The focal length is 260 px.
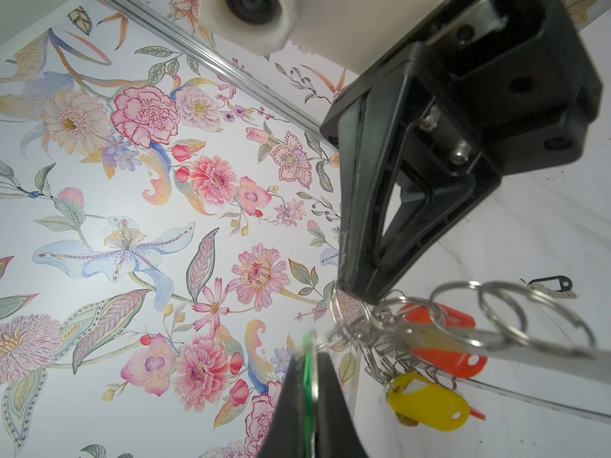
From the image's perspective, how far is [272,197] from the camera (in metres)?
0.732

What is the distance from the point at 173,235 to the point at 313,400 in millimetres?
592

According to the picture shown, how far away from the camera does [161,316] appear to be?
0.529m

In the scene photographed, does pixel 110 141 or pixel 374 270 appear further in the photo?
pixel 110 141

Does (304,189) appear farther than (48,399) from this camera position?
Yes

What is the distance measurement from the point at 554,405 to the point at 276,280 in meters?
0.520

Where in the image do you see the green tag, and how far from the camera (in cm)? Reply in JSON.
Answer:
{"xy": [308, 381], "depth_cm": 8.1}

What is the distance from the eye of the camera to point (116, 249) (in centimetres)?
52.8

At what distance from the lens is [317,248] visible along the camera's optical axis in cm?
75.2

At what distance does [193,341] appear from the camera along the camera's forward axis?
1.771ft

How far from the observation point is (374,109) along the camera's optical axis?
103mm

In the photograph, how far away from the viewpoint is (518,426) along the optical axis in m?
0.320

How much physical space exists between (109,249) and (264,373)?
0.402 metres

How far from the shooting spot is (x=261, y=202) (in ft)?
2.336

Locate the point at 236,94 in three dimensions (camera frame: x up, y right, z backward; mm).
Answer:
(383, -209, -778)

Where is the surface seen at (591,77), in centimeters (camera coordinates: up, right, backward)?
(4.9, 9.9, -8.5)

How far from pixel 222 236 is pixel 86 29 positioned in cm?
58.2

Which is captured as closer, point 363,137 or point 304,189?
point 363,137
